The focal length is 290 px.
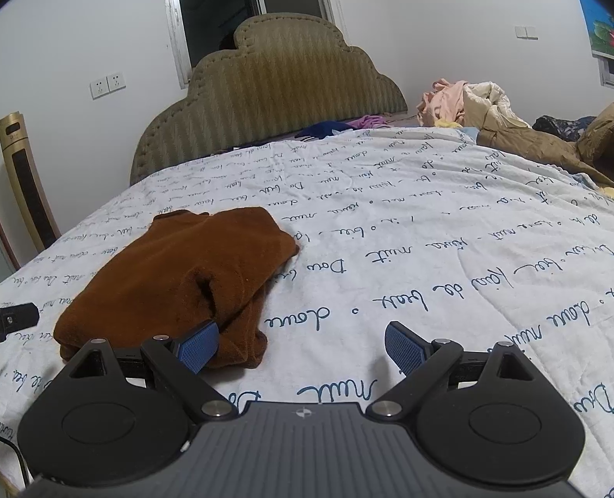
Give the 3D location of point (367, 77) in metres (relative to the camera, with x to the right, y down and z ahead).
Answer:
(0.446, -1.265, 1.824)

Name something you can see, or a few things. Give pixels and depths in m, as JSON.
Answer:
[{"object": "bedcover", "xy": [422, 244], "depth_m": 0.266}, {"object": "padded headboard", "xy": [275, 77], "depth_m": 1.418}, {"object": "rust-brown fleece garment", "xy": [177, 279], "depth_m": 0.205}]

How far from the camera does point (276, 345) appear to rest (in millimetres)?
186

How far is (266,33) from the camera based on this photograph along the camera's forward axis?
1.28 metres

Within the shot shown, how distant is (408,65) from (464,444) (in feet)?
8.47

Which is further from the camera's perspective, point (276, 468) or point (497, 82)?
point (497, 82)

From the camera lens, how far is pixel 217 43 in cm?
127.6

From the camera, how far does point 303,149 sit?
2.301ft

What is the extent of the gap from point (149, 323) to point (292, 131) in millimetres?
1591

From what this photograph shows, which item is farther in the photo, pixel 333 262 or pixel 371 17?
pixel 371 17

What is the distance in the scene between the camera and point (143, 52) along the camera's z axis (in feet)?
3.26

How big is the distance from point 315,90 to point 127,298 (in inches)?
68.67

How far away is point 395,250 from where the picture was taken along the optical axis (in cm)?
26.4

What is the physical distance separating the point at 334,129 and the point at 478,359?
1.31 m

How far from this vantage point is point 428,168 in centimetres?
46.7

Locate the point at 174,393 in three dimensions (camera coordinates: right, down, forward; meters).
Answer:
(-0.034, 0.037, 0.062)

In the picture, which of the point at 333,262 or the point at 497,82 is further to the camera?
the point at 497,82

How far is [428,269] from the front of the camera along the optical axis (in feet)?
0.75
